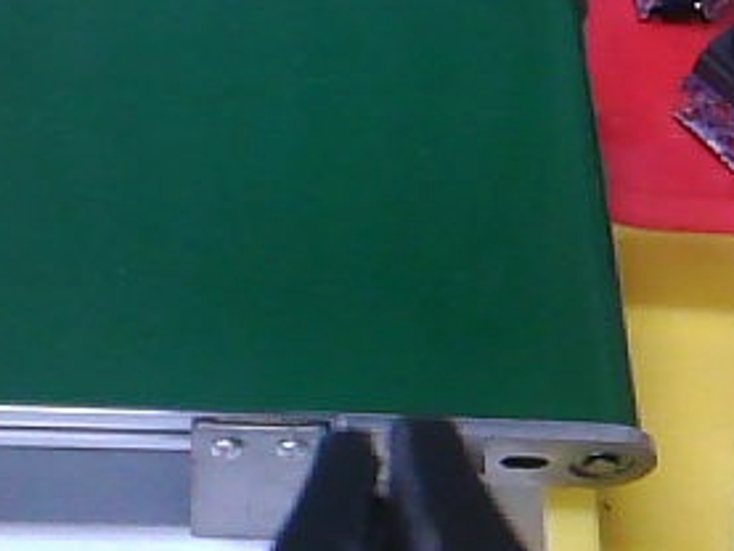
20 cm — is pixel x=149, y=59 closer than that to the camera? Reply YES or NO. NO
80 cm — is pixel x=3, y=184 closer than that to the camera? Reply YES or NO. YES
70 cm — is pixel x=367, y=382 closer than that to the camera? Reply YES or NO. YES
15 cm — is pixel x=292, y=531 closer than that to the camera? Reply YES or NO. YES
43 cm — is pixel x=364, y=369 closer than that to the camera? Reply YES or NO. YES
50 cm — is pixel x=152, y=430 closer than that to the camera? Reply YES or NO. YES
